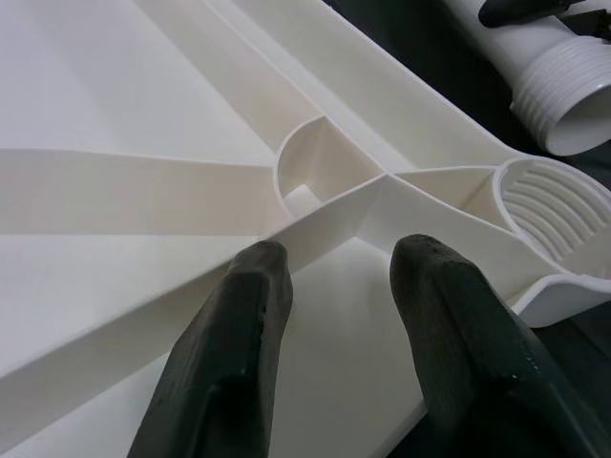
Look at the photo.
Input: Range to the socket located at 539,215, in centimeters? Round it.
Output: 14 cm
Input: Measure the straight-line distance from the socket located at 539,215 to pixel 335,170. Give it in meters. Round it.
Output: 0.08 m
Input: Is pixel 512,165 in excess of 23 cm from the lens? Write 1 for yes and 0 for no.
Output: 0
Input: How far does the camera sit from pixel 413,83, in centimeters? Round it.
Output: 17 cm
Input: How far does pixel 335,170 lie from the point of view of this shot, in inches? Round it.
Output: 6 in
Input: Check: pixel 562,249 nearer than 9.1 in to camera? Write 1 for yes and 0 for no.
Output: 1
